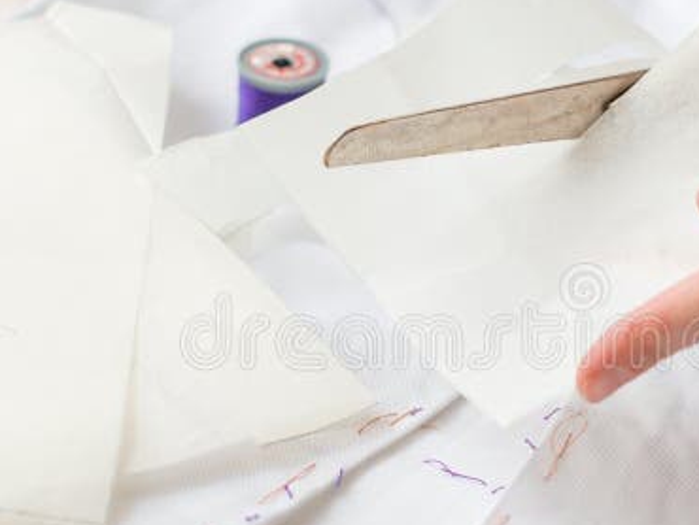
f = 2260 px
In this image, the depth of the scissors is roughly 64.7cm.
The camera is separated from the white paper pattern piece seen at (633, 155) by 65.6cm.
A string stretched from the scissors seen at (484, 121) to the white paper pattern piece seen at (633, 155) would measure 4.5cm.
